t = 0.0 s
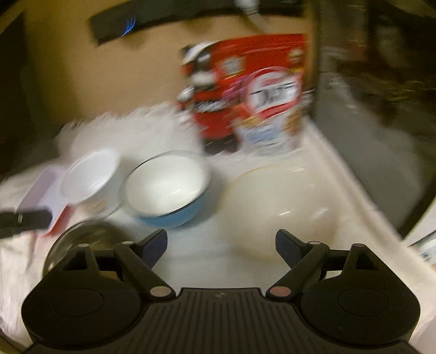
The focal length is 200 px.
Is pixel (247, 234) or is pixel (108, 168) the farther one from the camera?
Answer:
pixel (108, 168)
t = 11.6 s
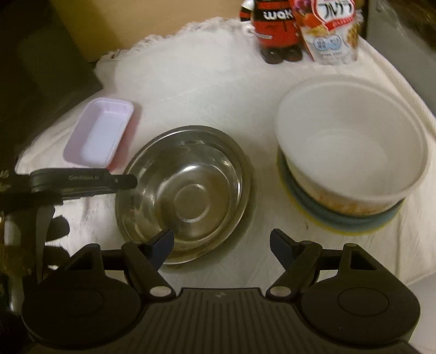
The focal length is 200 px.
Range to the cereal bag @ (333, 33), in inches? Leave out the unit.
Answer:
10.2
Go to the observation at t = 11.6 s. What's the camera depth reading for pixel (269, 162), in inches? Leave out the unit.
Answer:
10.9
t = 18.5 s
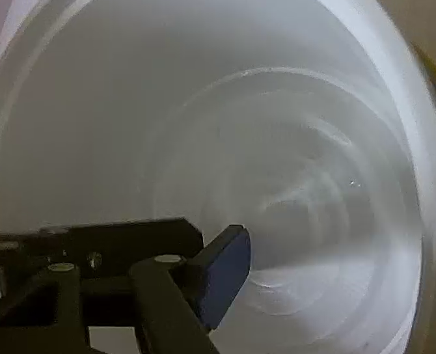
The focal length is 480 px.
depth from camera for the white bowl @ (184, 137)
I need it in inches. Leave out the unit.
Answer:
6.3
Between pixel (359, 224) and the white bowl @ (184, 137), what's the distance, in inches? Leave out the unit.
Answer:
2.5
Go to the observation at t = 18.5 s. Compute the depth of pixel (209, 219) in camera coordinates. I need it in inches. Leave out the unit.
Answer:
6.4
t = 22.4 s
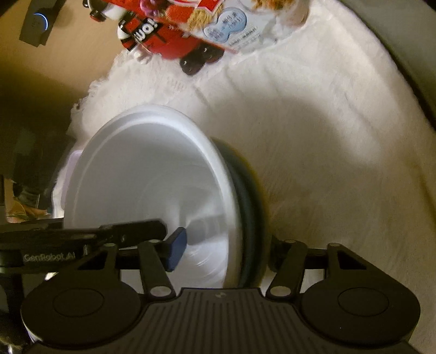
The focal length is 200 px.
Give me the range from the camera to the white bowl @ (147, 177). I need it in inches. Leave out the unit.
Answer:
6.0
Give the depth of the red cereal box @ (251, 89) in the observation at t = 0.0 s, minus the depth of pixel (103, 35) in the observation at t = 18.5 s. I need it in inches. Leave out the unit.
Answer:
7.8
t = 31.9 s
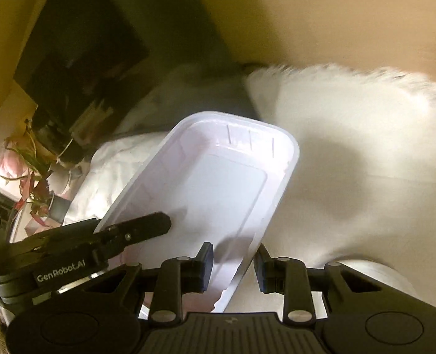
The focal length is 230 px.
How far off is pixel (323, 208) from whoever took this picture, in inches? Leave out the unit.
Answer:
13.9
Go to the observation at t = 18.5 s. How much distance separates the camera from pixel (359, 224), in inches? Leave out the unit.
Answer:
5.2
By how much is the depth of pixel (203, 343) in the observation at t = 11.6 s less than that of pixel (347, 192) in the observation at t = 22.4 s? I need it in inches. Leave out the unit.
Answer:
3.7
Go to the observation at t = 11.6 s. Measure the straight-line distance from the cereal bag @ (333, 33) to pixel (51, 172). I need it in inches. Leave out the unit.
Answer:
18.8
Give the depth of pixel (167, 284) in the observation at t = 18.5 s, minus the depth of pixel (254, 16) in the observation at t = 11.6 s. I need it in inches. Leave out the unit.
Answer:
-7.6
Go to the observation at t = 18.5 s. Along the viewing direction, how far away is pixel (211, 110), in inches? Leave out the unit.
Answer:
6.1
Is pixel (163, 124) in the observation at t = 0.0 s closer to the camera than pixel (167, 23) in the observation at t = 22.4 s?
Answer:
no
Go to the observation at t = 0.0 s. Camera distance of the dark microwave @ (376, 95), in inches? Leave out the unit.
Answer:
8.5
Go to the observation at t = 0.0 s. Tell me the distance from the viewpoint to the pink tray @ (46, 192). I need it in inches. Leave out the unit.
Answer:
14.3
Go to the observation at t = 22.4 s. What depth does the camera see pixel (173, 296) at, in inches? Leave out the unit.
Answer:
2.1
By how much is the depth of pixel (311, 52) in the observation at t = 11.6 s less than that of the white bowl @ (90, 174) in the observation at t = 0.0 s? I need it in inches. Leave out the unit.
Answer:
2.2
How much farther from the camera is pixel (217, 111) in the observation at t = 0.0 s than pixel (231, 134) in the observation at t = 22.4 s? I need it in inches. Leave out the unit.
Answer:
5.7
